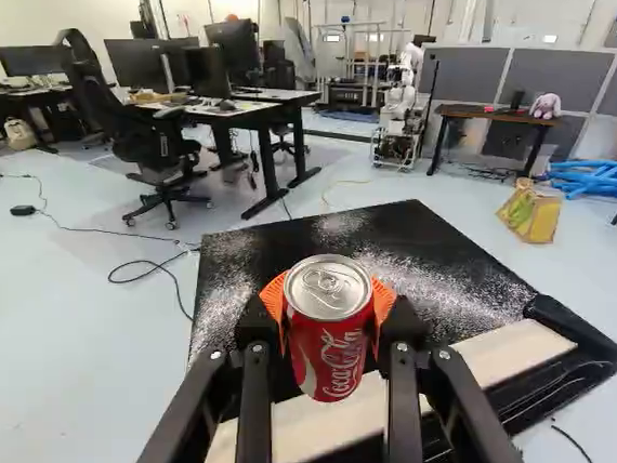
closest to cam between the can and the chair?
the can

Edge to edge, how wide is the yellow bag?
40 cm

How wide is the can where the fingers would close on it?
4 cm

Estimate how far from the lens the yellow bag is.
180 cm

